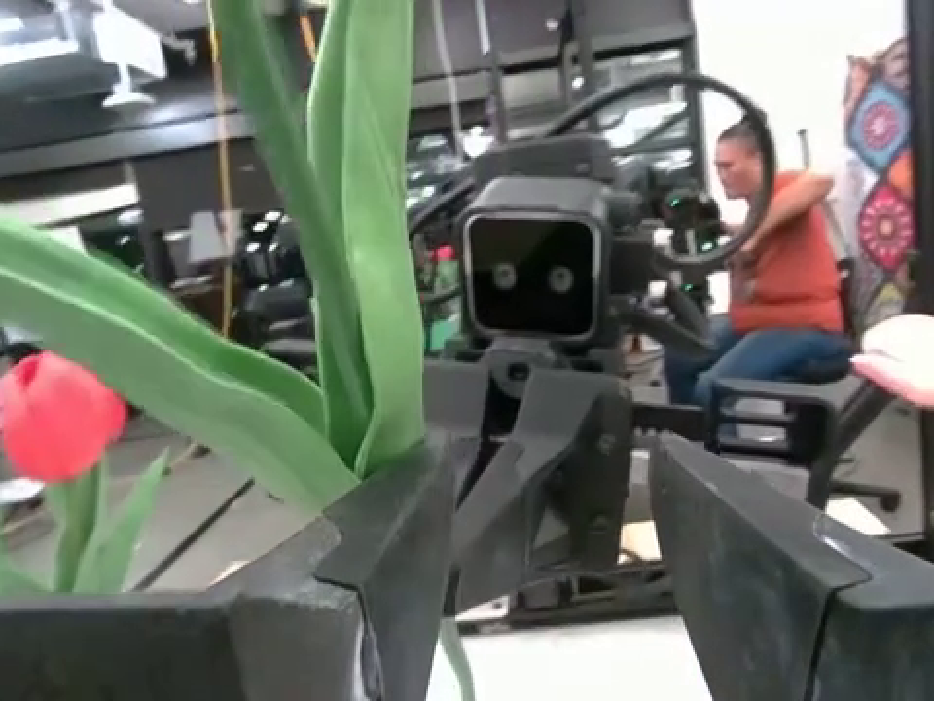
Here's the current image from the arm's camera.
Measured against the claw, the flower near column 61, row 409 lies left.
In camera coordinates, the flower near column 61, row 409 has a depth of 230mm.
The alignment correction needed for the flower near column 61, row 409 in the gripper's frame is 170mm to the left and 42mm down.
